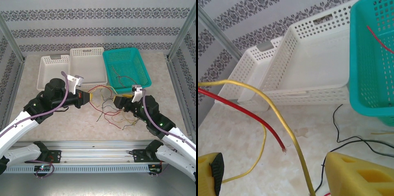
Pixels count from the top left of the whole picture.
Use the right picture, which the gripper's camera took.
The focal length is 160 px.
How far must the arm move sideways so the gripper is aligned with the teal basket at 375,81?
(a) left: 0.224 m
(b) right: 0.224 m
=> b
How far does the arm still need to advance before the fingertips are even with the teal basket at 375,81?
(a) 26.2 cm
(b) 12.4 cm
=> a
